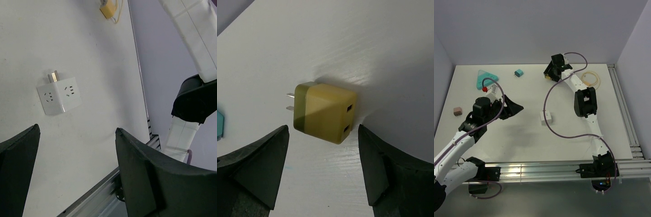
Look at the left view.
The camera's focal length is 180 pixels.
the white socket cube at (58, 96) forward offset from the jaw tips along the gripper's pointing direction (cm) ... 14.0
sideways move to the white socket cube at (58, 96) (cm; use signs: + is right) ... -4.2
